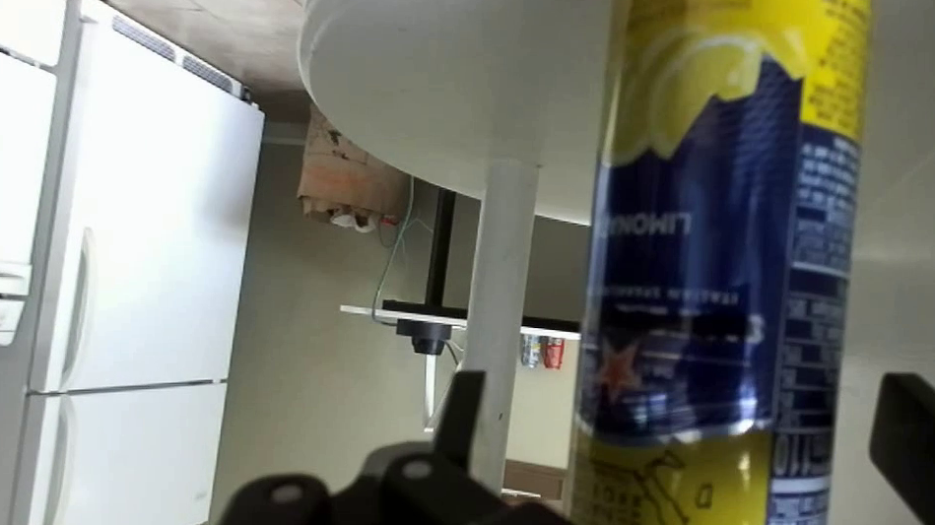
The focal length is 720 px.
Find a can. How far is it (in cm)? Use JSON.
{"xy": [710, 277], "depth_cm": 13.6}
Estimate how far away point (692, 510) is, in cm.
13.6
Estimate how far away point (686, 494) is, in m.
0.136
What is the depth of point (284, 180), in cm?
266.3
